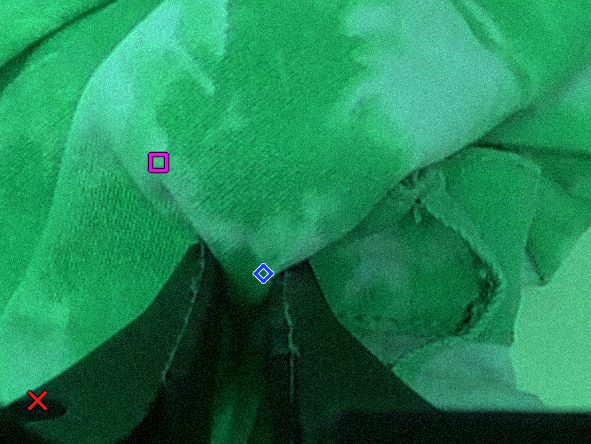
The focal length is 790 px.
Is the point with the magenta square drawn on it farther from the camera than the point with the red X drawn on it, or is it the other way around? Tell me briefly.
My answer is the point with the magenta square drawn on it.
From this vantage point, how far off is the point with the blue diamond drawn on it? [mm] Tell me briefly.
It's about 132 mm away.
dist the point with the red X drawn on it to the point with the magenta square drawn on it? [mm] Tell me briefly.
It comes to 58 mm.
